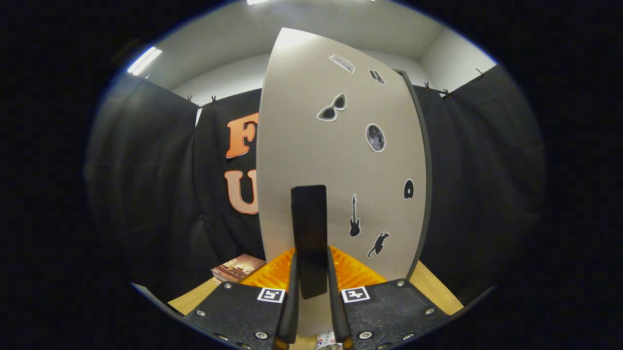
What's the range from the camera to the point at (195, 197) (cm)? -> 84.3 cm.
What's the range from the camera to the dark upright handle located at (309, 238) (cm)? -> 13.8 cm.
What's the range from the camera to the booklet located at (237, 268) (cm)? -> 54.2 cm.
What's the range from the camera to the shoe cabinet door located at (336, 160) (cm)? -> 18.9 cm.
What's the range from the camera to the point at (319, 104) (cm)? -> 17.7 cm.
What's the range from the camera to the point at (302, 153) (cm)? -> 16.6 cm.
